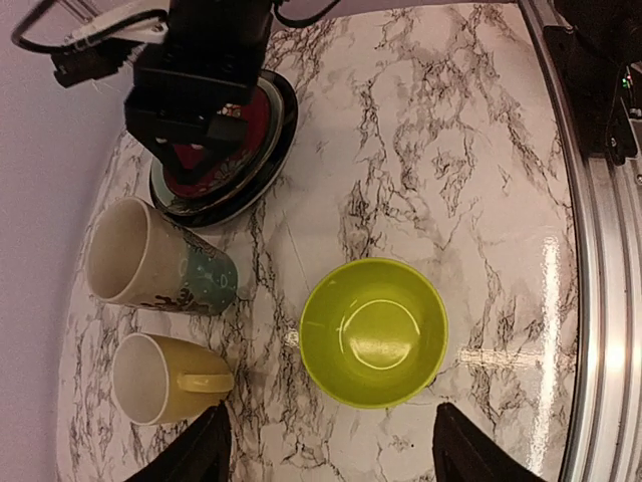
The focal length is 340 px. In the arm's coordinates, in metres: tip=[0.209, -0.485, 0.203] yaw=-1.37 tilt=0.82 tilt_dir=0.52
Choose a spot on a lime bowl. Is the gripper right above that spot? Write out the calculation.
Lime bowl: at (373, 330)
Going straight down, the gripper lands at: (402, 383)
Gap right in the image ≈ -0.027 m
Gap up in the image ≈ 0.044 m
Image right, in the arm's axes = (cos(yaw), sin(yaw)) = (cos(-1.37), sin(-1.37)) = (0.199, -0.980)
Image up, in the arm's axes = (-sin(yaw), cos(yaw)) = (0.980, 0.199)
Move = gap right × image right + gap up × image up = -0.027 × (0.199, -0.980) + 0.044 × (0.980, 0.199) = (0.038, 0.035) m
New position = tip + move = (0.209, -0.485) + (0.038, 0.035) = (0.247, -0.450) m
Distance to move = √(0.038² + 0.035²) = 0.052 m
Lined up (within 0.02 m)? 0.052 ≥ 0.02, so no
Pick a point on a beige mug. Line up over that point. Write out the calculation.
Beige mug: at (168, 381)
Going straight down, the gripper lands at: (402, 383)
Gap right in the image ≈ -0.165 m
Gap up in the image ≈ -0.001 m
Image right, in the arm's axes = (cos(yaw), sin(yaw)) = (cos(-1.37), sin(-1.37)) = (0.199, -0.980)
Image up, in the arm's axes = (-sin(yaw), cos(yaw)) = (0.980, 0.199)
Move = gap right × image right + gap up × image up = -0.165 × (0.199, -0.980) + (-0.001) × (0.980, 0.199) = (-0.034, 0.162) m
New position = tip + move = (0.209, -0.485) + (-0.034, 0.162) = (0.175, -0.323) m
Distance to move = √((-0.034)² + 0.162²) = 0.166 m
Lined up before the move (within 0.02 m)? 0.166 ≥ 0.02, so no
